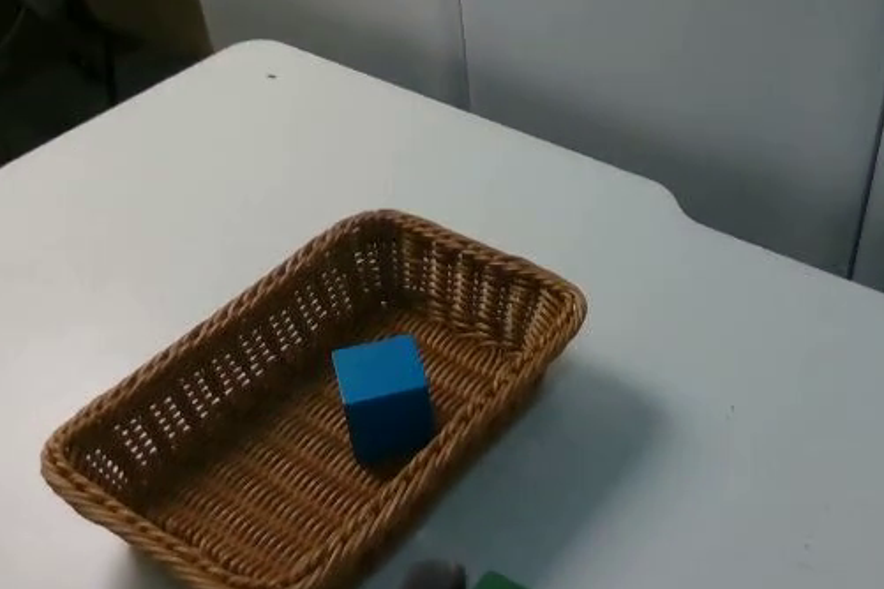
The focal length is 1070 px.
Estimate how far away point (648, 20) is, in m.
0.848
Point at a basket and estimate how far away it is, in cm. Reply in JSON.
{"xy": [212, 461], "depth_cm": 66.0}
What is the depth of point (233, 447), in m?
0.667
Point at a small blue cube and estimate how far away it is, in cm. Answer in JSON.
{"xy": [380, 374], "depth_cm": 62.9}
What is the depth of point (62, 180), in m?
0.916
